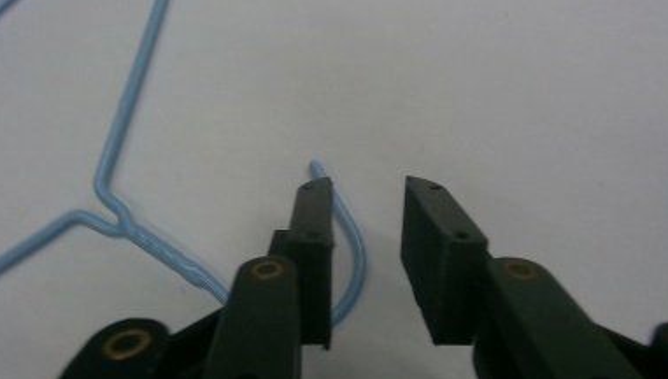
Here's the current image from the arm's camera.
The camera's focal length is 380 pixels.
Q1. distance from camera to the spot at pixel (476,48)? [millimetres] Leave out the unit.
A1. 161

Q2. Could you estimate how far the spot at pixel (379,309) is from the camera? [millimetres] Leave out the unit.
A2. 125

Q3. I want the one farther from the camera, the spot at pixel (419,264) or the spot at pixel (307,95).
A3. spot at pixel (307,95)

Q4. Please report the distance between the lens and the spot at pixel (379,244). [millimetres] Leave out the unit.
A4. 132

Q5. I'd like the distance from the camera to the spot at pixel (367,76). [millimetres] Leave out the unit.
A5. 156

